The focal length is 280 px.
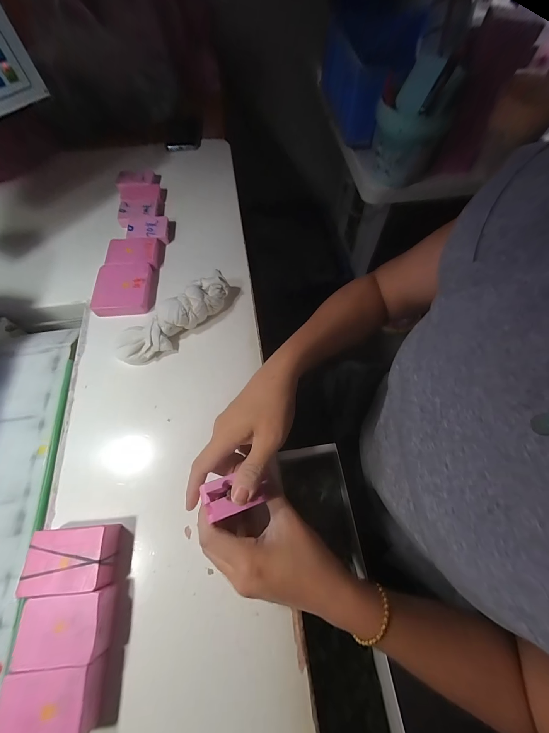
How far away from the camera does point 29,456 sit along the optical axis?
33.0cm

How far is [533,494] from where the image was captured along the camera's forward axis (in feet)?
0.649

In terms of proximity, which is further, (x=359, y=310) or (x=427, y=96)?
(x=427, y=96)

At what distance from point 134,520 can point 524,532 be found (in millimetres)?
348

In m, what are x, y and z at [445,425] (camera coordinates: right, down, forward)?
(0.156, 0.054, 0.259)

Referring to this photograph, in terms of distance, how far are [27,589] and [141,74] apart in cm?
92.6

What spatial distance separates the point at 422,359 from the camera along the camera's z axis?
0.281 metres

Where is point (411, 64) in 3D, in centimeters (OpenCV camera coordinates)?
(20.7, -45.6, 42.6)

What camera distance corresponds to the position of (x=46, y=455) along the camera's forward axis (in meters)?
0.335

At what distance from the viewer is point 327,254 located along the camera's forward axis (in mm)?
1298

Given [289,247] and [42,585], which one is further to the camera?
[289,247]

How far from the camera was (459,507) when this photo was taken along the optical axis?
0.233 m

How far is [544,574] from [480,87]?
24.49 inches

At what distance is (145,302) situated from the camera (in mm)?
427

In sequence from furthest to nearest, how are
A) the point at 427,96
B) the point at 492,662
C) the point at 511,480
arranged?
the point at 427,96 > the point at 492,662 > the point at 511,480

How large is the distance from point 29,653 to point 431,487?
37.4 cm

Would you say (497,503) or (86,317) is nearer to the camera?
(497,503)

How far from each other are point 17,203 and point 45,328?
12.18 inches

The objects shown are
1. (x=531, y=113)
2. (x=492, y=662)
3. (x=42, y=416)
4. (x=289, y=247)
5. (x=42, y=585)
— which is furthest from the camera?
(x=289, y=247)

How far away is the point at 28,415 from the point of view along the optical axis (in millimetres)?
352

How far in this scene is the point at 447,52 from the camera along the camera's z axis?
0.418 meters

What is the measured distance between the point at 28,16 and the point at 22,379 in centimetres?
75.6

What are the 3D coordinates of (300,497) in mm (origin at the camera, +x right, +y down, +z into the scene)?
(36, 177, 383)
